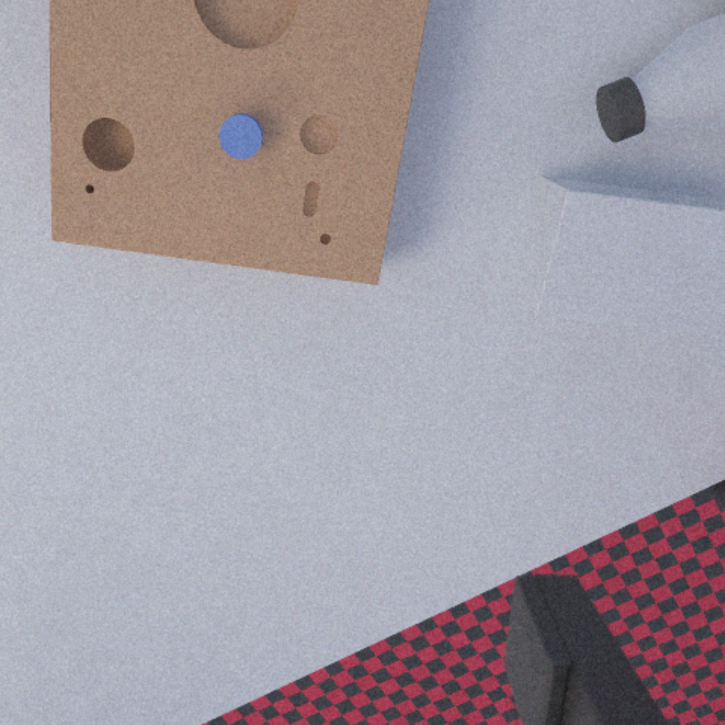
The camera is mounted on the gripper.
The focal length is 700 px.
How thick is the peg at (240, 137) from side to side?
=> Around 2.1 centimeters
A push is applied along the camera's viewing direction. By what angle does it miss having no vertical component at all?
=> Around 66 deg
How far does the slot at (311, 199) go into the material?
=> Around 0.4 centimeters
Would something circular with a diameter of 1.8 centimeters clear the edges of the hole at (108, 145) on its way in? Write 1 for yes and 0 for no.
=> 1
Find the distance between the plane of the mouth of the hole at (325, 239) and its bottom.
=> Around 0.5 centimeters
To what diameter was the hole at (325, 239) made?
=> Around 0.6 centimeters
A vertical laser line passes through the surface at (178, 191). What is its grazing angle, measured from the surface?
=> Around 90 deg
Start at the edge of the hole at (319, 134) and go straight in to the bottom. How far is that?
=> Around 0.4 centimeters
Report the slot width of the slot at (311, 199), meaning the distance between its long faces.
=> Around 0.7 centimeters
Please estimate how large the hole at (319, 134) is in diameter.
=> Around 1.9 centimeters
